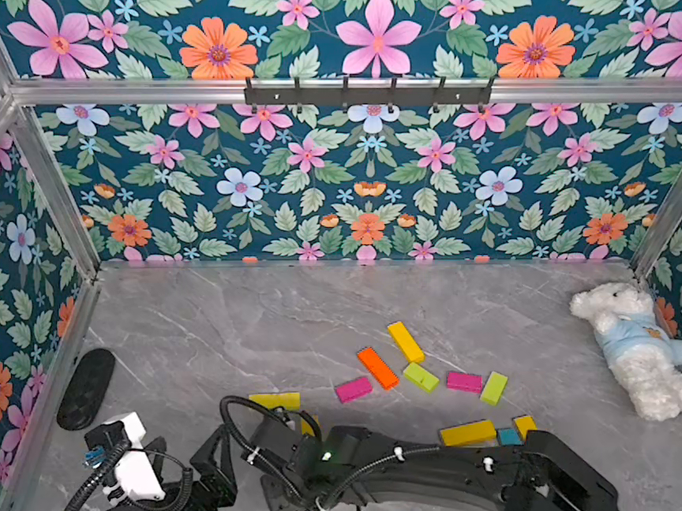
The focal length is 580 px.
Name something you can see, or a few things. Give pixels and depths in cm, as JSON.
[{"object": "black hook rail", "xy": [394, 95], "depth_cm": 93.5}, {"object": "yellow block at back", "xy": [403, 338], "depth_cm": 109.5}, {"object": "white teddy bear", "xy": [630, 330], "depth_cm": 99.2}, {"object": "black oval case", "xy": [88, 384], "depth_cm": 100.8}, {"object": "horizontal aluminium frame bar", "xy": [19, 91], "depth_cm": 94.7}]
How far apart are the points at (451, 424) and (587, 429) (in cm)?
23.3
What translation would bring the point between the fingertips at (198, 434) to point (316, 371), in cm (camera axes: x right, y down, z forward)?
12.5, -3.8, 38.1
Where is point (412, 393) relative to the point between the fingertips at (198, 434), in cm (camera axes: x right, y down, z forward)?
29.6, -0.2, 34.8
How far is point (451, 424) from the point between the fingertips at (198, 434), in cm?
47.8
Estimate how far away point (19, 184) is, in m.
1.020
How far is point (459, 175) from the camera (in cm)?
110.9
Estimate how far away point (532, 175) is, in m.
1.107
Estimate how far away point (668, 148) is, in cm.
105.3
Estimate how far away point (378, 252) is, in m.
1.244
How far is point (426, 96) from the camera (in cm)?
93.9
